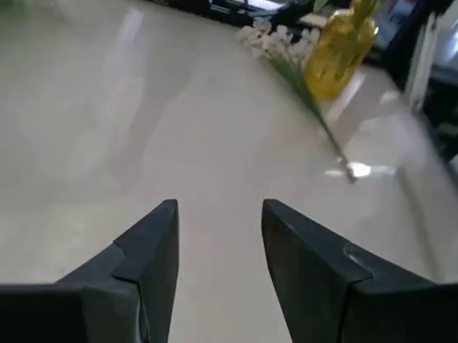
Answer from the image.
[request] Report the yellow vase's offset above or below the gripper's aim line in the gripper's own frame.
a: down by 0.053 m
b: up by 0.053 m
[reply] b
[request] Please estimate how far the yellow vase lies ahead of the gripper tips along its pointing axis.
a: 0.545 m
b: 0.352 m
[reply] b
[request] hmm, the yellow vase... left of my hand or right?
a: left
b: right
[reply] b
